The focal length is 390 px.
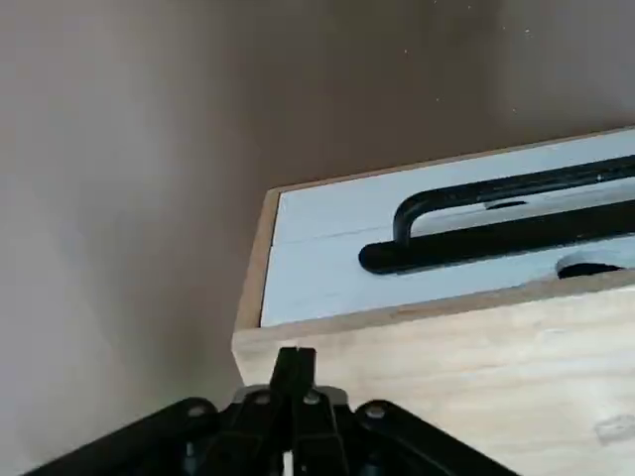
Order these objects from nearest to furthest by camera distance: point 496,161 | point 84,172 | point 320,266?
point 320,266 → point 496,161 → point 84,172

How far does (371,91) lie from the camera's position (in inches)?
12.38

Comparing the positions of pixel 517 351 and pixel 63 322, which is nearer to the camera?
pixel 517 351

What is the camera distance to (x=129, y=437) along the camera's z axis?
9.2 centimetres

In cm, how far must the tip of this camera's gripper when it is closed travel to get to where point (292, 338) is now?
1.5

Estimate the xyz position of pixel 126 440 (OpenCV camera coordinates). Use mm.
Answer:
(-46, 47, 90)

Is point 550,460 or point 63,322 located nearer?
point 550,460

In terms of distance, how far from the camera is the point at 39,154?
33.0 centimetres

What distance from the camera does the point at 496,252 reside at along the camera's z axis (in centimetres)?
19.6

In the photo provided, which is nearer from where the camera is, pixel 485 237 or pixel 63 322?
pixel 485 237

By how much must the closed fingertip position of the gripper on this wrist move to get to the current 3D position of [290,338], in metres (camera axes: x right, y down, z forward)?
(-0.004, -0.009, 0.012)

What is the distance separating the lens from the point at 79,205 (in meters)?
0.35

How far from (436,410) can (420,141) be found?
0.23 meters

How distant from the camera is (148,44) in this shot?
29.4 cm

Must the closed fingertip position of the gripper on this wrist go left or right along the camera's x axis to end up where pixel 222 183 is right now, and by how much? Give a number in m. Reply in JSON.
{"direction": "left", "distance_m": 0.079}

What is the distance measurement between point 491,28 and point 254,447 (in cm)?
33.3

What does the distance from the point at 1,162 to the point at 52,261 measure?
10.1cm

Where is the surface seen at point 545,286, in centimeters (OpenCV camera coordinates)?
(9.9, 1.9, 16.8)

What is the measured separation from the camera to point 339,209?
0.28 m

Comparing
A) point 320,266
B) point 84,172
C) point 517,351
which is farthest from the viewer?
point 84,172

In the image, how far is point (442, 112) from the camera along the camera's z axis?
1.061 ft

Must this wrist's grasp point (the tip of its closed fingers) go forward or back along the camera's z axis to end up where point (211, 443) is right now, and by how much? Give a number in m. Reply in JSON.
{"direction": "back", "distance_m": 0.072}

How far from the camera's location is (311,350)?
5.77 inches

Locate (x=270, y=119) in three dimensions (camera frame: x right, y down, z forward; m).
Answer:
(-0.041, -0.104, 0.322)

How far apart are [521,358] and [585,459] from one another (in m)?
0.09

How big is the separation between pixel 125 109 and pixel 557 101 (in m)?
0.36
